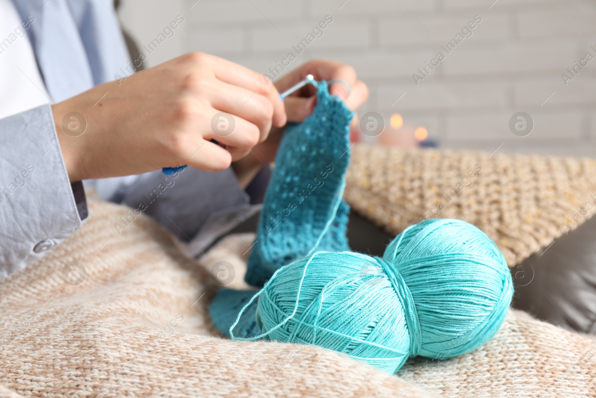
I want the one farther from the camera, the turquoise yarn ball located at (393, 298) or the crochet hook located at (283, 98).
Measured from the camera, the farther of the turquoise yarn ball located at (393, 298) and the crochet hook located at (283, 98) is the crochet hook.

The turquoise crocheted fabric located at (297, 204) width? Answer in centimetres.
The turquoise crocheted fabric located at (297, 204) is approximately 5.8 cm in width.

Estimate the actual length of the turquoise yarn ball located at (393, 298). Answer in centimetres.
The longest measurement of the turquoise yarn ball located at (393, 298) is around 12.2 cm.

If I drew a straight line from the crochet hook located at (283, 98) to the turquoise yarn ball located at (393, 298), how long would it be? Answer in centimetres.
The straight-line distance between the crochet hook located at (283, 98) and the turquoise yarn ball located at (393, 298) is 16.9 cm.

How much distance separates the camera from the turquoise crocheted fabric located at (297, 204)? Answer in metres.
The turquoise crocheted fabric located at (297, 204) sits 0.382 m from the camera.

